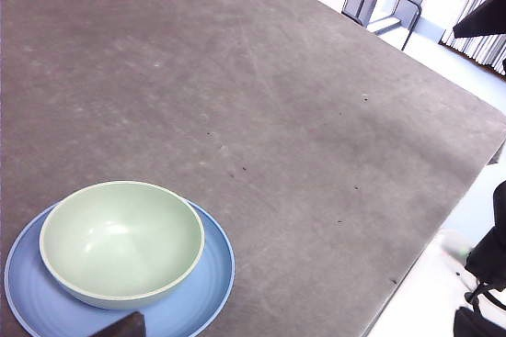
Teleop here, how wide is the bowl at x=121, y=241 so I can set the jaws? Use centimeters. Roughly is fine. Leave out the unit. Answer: 14
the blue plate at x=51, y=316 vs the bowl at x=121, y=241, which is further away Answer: bowl
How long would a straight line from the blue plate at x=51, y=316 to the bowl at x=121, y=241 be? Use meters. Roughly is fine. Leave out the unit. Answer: 0.10
